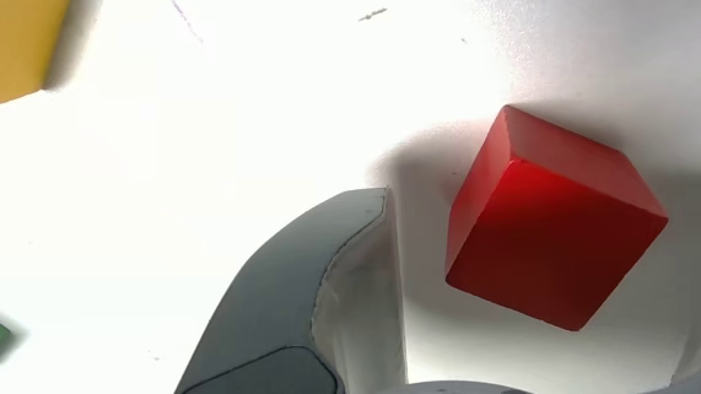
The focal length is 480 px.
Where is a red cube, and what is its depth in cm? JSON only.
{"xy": [553, 217], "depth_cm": 11.3}
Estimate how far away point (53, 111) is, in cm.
16.5
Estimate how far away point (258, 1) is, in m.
0.136
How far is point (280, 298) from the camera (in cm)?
8.5
